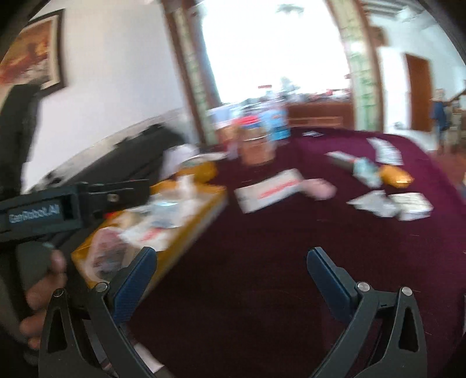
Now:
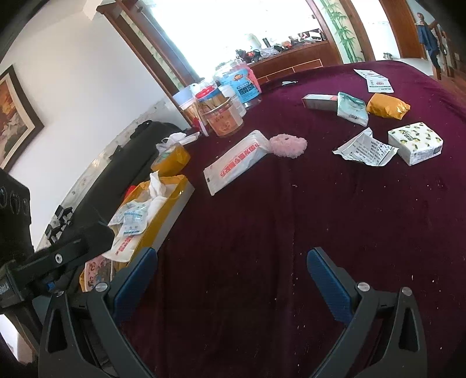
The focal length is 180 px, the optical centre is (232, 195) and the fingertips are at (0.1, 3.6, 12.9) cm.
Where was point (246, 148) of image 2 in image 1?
[286, 182]
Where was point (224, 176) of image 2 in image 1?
[261, 200]
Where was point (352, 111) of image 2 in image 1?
[365, 175]
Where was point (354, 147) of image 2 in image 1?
[364, 201]
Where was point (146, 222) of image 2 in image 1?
[181, 219]
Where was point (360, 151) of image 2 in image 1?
[369, 204]
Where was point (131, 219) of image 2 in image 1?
[162, 211]
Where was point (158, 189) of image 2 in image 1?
[194, 192]
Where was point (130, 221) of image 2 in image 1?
[160, 212]
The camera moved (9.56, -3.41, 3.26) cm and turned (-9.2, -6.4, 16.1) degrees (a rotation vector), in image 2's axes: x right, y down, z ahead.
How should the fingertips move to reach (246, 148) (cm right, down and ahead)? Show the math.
Same point in image 1: (286, 182)
Lens distortion: small
Corrected for the turn = (286, 182) rotated by (9.2, 6.4, -16.1) degrees = (300, 133)
Shift in x = 300 - 246 = 54 px
Pixels from centre = 300 - 232 = 68 px
Depth = (focal length × move right - pixels from centre × move ahead) / shift = (180 × 9.56 - 68 × 3.26) / 54 = (1720.8 - 221.68) / 54 = 1499.12 / 54 = 27.8 cm
Right of the camera ≈ 2.3 cm
Down from the camera ≈ -7.5 cm
From the fingertips = (right, down, depth) - fingertips = (2.3, -7.5, 27.8) - (0.1, 3.6, 12.9) = (2.2, -11.1, 14.9) cm
Is that point where the fingertips would close? no
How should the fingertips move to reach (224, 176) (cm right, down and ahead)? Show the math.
Same point in image 1: (261, 200)
Lens distortion: small
Corrected for the turn = (261, 200) rotated by (9.2, 6.4, -16.1) degrees = (278, 160)
Shift in x = 278 - 224 = 54 px
Pixels from centre = 278 - 232 = 46 px
Depth = (focal length × move right - pixels from centre × move ahead) / shift = (180 × 9.56 - 46 × 3.26) / 54 = (1720.8 - 149.96) / 54 = 1570.84 / 54 = 29.1 cm
Right of the camera = (x - centre x) × depth / focal length = (224 - 232) × 29.1 / 180 = -1.3 cm
Down from the camera = (y - centre y) × depth / focal length = (176 - 195) × 29.1 / 180 = -3.1 cm
From the fingertips = (right, down, depth) - fingertips = (-1.3, -3.1, 29.1) - (0.1, 3.6, 12.9) = (-1.4, -6.7, 16.2) cm
Is that point where the fingertips would close? no
